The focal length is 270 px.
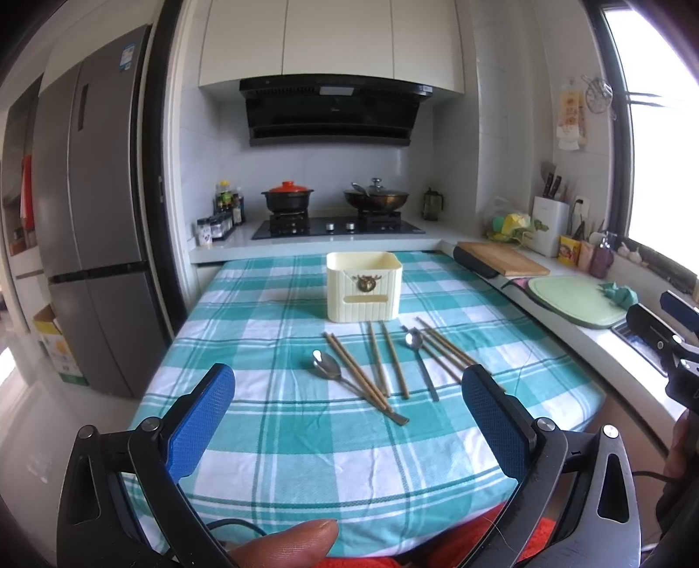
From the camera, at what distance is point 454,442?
0.30m

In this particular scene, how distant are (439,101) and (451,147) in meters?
0.31

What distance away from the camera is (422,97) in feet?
3.39

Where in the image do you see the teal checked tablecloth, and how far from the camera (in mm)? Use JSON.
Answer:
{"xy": [306, 437], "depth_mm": 322}

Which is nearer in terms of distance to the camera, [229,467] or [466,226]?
[229,467]

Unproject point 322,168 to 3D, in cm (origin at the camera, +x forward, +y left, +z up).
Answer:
(141.3, 13.9, 67.8)

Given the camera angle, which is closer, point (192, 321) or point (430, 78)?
point (192, 321)

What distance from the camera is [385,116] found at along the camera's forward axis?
1195 millimetres

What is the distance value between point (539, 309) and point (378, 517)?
587mm

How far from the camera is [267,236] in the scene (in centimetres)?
106.5

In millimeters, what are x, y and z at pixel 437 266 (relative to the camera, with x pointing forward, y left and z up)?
(936, -325, 83)

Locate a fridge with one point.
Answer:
[88, 219]

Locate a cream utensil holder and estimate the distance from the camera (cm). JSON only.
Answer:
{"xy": [364, 286], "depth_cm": 56.2}

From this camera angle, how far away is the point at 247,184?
53.93 inches

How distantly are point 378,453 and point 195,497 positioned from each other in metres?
0.24

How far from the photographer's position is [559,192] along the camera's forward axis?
0.83m

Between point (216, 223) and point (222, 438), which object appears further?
point (216, 223)

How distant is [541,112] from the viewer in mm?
791

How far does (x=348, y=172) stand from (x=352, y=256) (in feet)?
3.21

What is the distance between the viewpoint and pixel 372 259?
66.6cm
